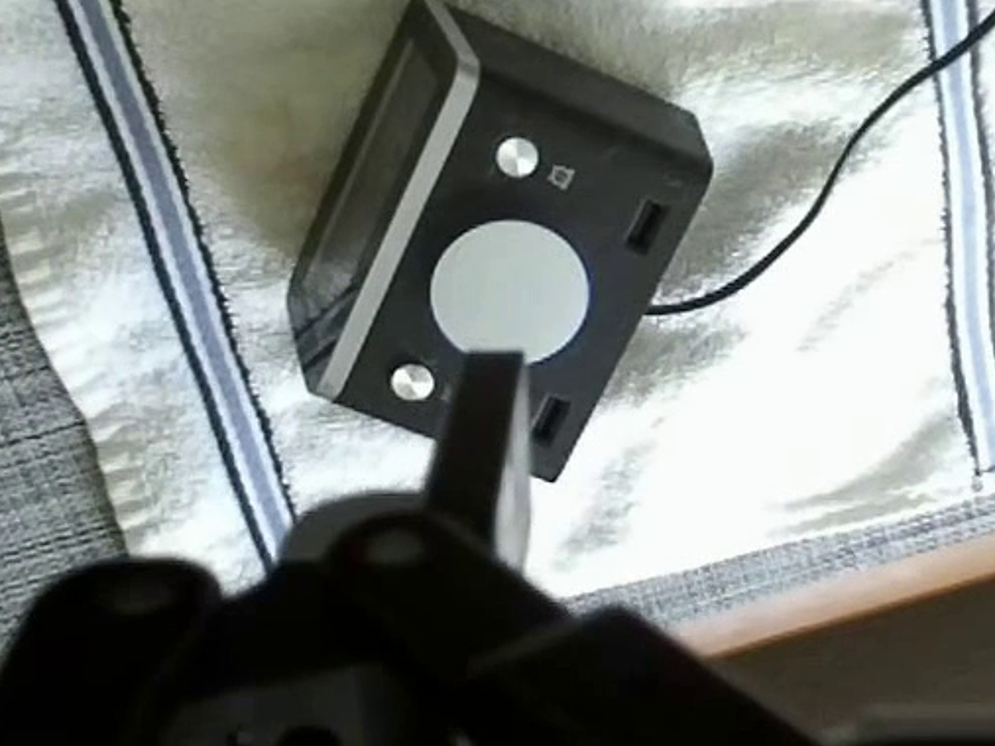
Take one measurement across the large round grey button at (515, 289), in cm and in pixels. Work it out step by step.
Actual size ≈ 3.8 cm
Edges: (434, 277), (587, 300)
Apparent size = √((587 - 434)² + (300 - 277)²) = 155 px
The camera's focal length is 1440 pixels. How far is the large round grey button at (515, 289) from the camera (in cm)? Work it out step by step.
Distance from the camera = focal length × actual size / apparent size = 1440 × 3.8 / 155 = 35.3 cm
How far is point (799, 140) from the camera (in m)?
0.418
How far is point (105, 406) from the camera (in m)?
0.424
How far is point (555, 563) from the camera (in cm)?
45.9
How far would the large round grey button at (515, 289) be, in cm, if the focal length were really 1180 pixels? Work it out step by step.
Distance from the camera = focal length × actual size / apparent size = 1180 × 3.8 / 155 = 28.9 cm
